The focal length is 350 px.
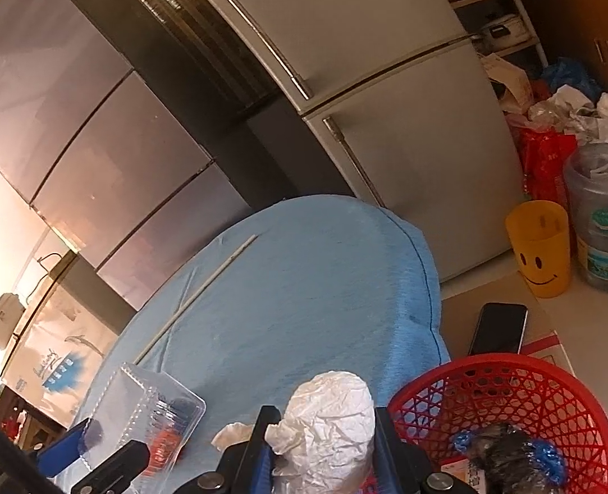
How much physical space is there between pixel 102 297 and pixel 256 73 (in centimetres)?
115.7

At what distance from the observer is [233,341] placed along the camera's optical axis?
46.6 cm

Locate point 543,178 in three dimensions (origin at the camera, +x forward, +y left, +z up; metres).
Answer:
(0.821, -0.680, 0.241)

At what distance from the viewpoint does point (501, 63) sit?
95.0cm

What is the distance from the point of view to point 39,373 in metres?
1.32

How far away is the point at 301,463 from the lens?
0.267 ft

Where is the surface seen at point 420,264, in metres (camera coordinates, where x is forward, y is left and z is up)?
(0.397, -0.139, -0.017)

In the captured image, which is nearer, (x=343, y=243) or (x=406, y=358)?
(x=406, y=358)

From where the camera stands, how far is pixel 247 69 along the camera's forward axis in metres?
1.41

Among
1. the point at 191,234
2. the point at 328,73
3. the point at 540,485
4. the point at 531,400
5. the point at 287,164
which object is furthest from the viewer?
the point at 287,164

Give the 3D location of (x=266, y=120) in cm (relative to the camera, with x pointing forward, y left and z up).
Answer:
(145.7, 16.7, 56.7)

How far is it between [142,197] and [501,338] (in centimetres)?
92.3

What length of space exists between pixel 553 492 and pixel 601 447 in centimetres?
5.3

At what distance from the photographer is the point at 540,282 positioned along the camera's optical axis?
804mm

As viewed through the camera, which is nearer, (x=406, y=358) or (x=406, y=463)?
(x=406, y=463)

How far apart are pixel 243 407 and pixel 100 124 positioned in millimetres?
843

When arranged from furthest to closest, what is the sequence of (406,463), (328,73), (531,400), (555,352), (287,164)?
1. (287,164)
2. (328,73)
3. (555,352)
4. (531,400)
5. (406,463)

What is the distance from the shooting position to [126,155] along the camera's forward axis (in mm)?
842

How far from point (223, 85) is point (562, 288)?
1.53m

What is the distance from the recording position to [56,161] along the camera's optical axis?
81.9cm

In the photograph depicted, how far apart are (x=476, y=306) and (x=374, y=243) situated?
196 mm

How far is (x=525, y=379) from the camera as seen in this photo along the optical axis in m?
0.25

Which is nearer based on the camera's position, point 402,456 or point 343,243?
point 402,456
